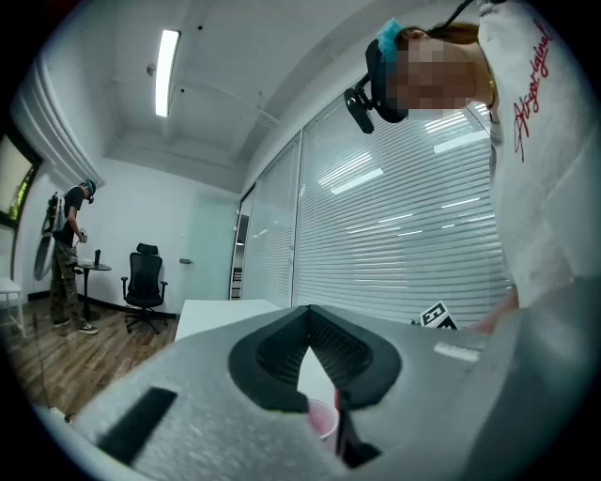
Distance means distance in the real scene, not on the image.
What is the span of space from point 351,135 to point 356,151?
164 mm

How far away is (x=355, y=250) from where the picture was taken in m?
0.63

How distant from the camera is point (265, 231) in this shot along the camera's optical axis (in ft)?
4.54

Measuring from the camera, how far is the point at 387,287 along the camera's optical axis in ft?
1.59

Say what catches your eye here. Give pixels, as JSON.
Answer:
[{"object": "red cup", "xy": [325, 418]}, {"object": "person", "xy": [68, 248]}]

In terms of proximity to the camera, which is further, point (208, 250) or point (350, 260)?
point (208, 250)

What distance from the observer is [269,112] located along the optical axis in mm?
1959

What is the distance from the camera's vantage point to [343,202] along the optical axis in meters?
0.73

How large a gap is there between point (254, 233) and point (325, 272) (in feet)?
3.84

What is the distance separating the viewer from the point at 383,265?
1.694 ft

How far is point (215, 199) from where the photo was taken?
247.8cm

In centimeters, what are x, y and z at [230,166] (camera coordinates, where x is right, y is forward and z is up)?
(-168.0, 277.5, 161.5)

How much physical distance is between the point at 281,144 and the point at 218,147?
7.014ft

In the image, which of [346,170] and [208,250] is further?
[208,250]

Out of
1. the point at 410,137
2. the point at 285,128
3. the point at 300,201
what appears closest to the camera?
the point at 410,137

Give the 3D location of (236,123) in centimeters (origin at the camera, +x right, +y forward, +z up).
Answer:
(-129.6, 207.1, 216.0)

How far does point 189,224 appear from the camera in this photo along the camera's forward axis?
2.11m

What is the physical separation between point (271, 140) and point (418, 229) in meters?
2.40
